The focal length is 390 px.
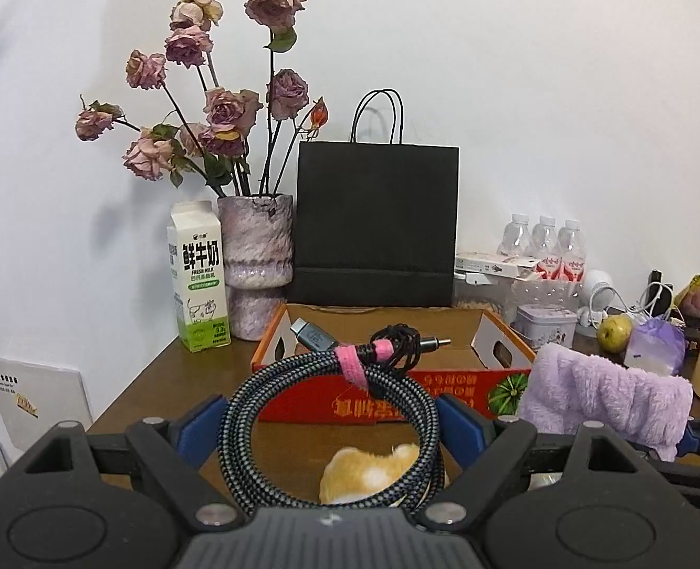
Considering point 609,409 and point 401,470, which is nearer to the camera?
point 609,409

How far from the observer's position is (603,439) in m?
0.079

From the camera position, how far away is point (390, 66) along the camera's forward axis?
0.644 metres

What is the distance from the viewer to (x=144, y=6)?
0.593m

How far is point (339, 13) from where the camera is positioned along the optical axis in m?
0.616

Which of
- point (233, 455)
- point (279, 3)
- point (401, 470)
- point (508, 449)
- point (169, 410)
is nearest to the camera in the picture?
point (508, 449)

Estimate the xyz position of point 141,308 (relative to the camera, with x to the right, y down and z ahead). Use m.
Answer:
(-0.441, 0.047, 0.748)

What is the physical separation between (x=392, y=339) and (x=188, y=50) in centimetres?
45.1

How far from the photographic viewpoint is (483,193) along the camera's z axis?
70.0cm

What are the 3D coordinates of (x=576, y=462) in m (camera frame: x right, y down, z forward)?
(0.052, 0.039, 0.071)

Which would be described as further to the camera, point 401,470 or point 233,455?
point 401,470

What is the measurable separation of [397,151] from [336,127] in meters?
0.155

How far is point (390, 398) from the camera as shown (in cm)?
15.7

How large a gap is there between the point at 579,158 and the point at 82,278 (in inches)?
43.20

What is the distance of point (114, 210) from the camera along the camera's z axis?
0.698 m

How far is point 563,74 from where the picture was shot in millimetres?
637

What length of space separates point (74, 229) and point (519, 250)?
928mm

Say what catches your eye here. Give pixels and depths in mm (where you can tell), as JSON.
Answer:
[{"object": "black paper bag", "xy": [376, 227], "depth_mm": 604}, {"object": "red cardboard box", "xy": [467, 389]}, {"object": "milk carton", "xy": [200, 279], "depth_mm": 572}, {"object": "coiled braided cable", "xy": [282, 400]}]
